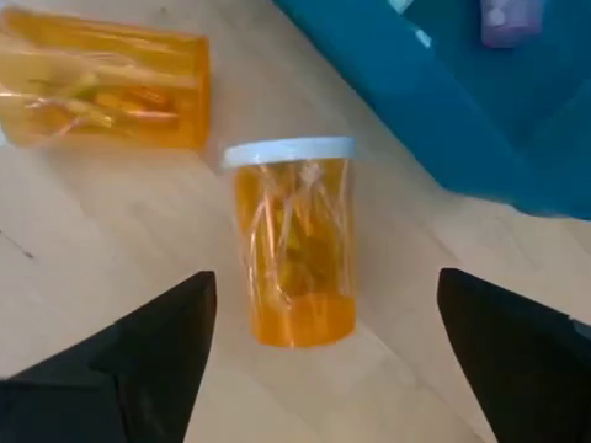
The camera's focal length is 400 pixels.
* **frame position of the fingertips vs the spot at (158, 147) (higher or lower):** lower
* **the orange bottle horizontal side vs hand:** left
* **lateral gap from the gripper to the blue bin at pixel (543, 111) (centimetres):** 10 to the right
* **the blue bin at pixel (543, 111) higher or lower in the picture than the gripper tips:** higher
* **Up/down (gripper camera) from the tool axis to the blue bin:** up
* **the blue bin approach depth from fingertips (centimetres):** 8
